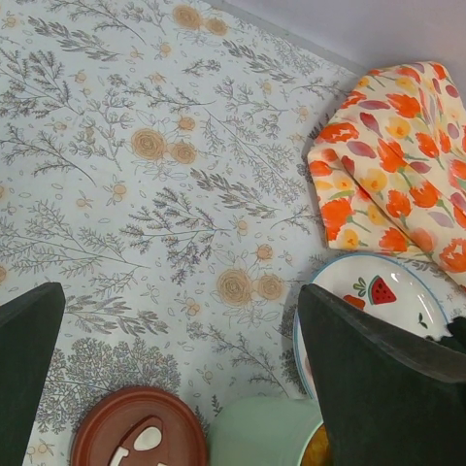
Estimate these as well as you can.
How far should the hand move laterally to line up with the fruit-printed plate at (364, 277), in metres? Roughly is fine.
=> right 0.21 m
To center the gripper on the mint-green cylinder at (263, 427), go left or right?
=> right
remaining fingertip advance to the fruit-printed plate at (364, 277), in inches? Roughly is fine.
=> 8 in
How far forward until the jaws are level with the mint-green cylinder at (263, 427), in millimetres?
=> 7 mm
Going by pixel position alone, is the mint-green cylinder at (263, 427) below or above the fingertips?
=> below
